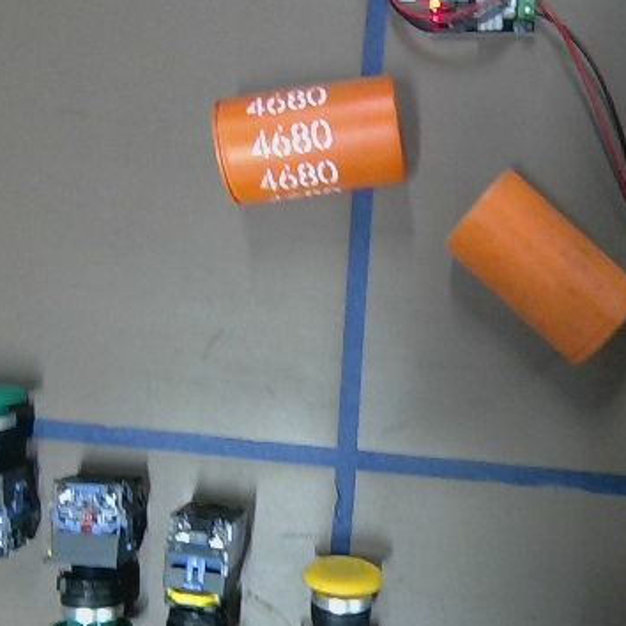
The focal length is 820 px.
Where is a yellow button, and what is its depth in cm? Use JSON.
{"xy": [345, 577], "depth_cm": 38.2}
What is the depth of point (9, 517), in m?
0.387
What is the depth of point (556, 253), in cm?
35.1
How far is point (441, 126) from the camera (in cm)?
39.0
